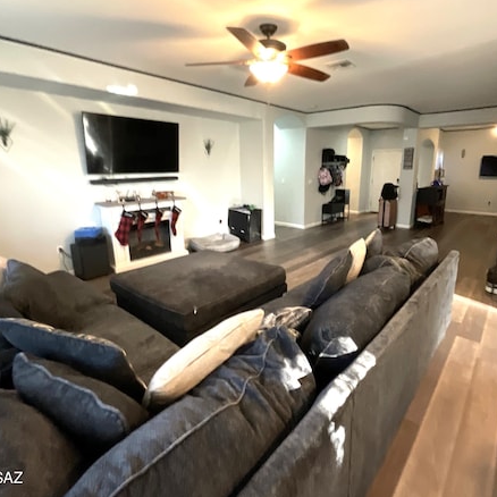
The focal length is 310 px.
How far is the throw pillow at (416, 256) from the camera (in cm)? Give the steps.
Opposite edges: (402, 243), (431, 269)
True size ≈ 27.1 cm
Size in pixels = √((431 - 402)² + (269 - 243)²) = 39 px
Depth = focal length × true size / size in pixels = 310 × 27.1 / 39 = 215.4 cm
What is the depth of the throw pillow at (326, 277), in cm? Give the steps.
Opposite edges: (351, 254), (303, 305)
True size ≈ 37.9 cm
Size in pixels = √((351 - 303)² + (305 - 254)²) = 70 px
Depth = focal length × true size / size in pixels = 310 × 37.9 / 70 = 167.8 cm
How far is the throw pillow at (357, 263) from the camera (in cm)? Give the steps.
Opposite edges: (358, 239), (355, 278)
True size ≈ 24.0 cm
Size in pixels = √((358 - 355)² + (278 - 239)²) = 39 px
Depth = focal length × true size / size in pixels = 310 × 24.0 / 39 = 190.8 cm
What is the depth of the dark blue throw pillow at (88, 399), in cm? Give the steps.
Opposite edges: (13, 361), (140, 424)
True size ≈ 35.5 cm
Size in pixels = √((140 - 13)² + (424 - 361)²) = 142 px
Depth = focal length × true size / size in pixels = 310 × 35.5 / 142 = 77.5 cm
